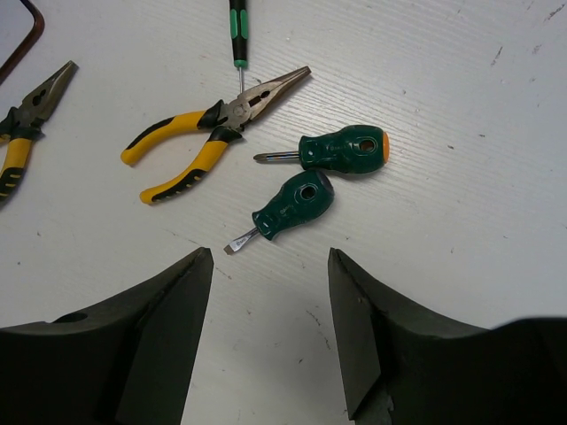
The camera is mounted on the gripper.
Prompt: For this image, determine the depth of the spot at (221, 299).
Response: 282 millimeters.

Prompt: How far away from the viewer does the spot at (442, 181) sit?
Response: 248 millimeters.

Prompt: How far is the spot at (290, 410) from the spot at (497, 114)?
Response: 270 millimeters.

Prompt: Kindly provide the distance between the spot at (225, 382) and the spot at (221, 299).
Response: 70 millimeters.

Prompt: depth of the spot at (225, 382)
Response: 284 millimeters.

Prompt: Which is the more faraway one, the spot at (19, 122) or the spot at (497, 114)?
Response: The spot at (19, 122).

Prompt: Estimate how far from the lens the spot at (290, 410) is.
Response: 275 millimeters.

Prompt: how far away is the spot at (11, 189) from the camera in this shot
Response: 307 millimeters.

